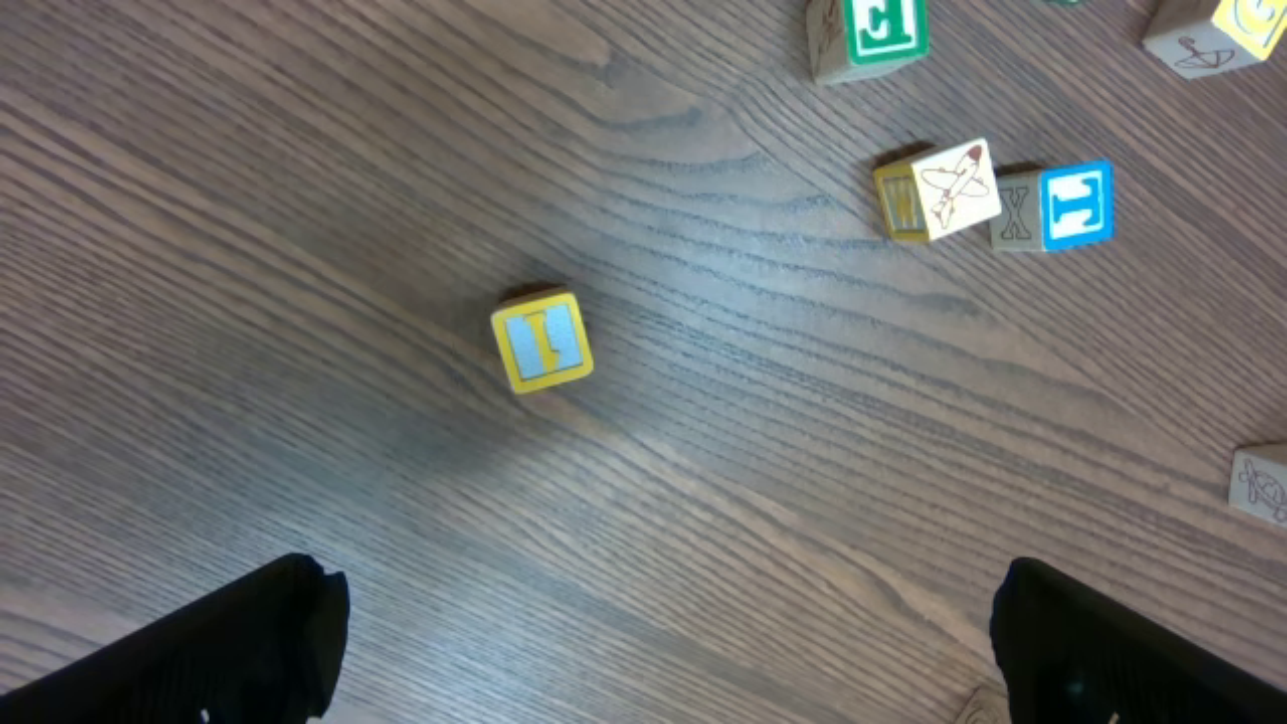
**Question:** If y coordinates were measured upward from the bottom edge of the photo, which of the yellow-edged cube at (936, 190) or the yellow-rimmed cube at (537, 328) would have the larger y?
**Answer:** the yellow-edged cube

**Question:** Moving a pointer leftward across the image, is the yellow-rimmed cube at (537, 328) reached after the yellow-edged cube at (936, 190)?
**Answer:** yes

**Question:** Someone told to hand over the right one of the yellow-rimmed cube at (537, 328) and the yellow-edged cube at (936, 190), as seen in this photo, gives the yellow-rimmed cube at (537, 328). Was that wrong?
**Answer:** yes

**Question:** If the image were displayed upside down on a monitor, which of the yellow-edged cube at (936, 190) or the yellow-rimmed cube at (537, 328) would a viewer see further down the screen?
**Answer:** the yellow-edged cube

